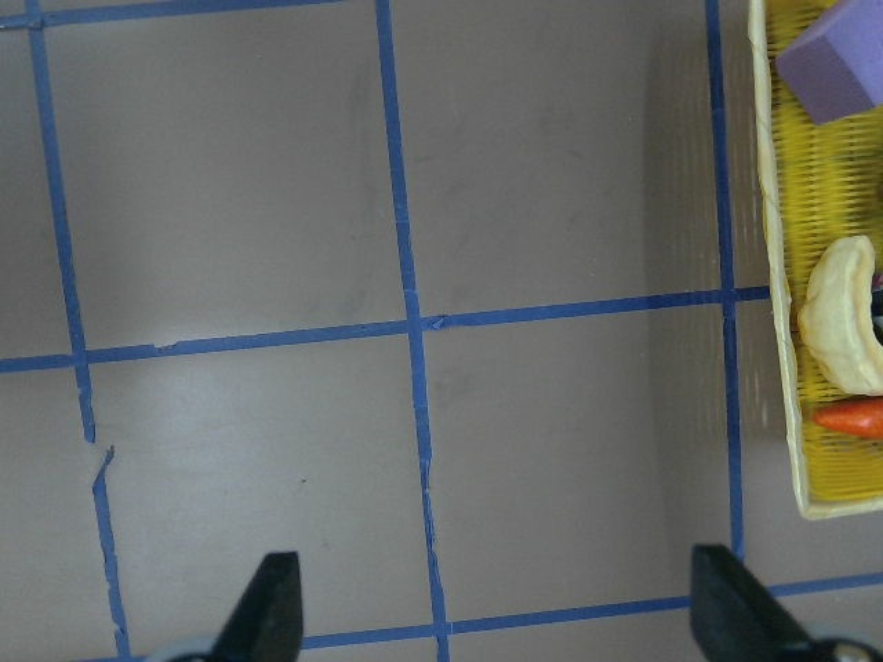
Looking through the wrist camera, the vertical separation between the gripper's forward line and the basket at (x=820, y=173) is 0.14 m up.
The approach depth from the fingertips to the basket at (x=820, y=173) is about 0.33 m.
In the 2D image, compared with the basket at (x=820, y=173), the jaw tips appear lower.
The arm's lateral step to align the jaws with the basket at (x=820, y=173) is 0.26 m right.
